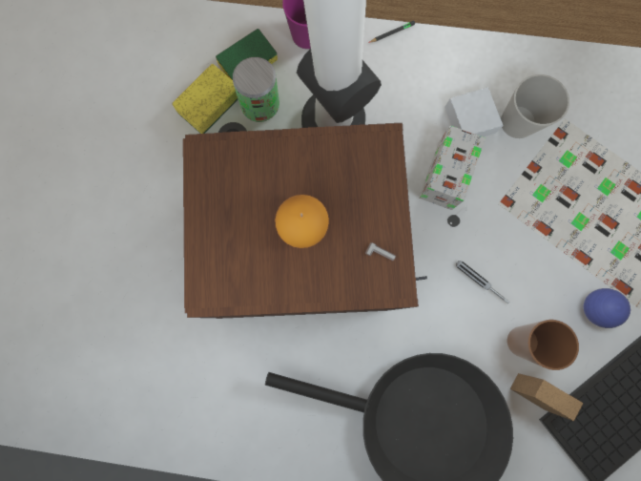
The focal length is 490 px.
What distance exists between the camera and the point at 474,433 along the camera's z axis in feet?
2.756

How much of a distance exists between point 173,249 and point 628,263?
2.657 ft

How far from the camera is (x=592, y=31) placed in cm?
178.3

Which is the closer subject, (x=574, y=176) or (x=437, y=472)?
(x=437, y=472)

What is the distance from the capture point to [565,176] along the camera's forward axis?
92.2 cm

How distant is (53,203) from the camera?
0.887 meters

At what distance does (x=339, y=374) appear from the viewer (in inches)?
33.58

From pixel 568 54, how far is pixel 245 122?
627 millimetres

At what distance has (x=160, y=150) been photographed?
35.81 inches

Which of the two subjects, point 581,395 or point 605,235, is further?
point 605,235

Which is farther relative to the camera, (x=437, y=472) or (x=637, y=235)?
(x=637, y=235)

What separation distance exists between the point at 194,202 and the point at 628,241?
760 mm

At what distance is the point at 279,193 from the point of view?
0.652 metres

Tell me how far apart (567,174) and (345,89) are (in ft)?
1.557

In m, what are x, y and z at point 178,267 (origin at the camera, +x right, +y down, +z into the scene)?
(-0.258, 0.049, 0.875)

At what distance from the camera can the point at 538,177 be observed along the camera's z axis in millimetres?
920

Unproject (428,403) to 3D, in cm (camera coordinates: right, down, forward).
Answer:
(18.2, 27.6, 84.6)
